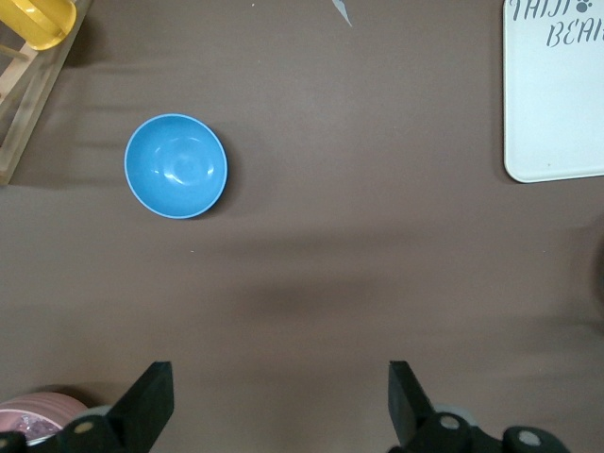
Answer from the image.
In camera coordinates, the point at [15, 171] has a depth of 53 centimeters.
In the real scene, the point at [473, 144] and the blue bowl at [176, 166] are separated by 42 centimeters, point to point.
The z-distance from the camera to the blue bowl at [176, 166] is 51 centimeters.
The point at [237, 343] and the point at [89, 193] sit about 32 centimeters from each other.
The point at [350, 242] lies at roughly 54 centimeters from the camera.
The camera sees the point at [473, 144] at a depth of 51 centimeters.
